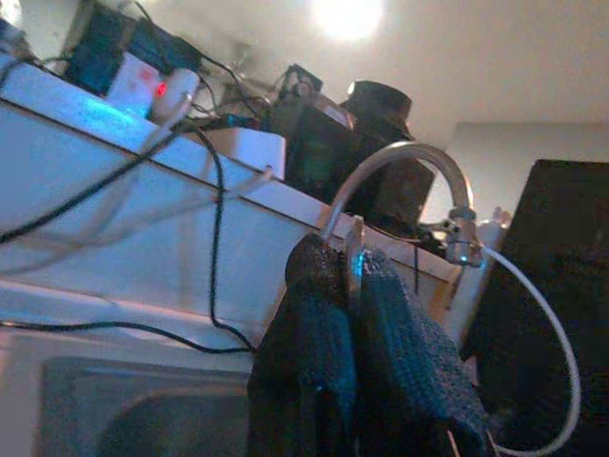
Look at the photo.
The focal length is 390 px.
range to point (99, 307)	40.6 cm
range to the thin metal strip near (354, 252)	8.2 cm
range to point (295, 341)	6.2 cm
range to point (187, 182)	44.2 cm
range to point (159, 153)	39.3 cm
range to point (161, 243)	44.2 cm
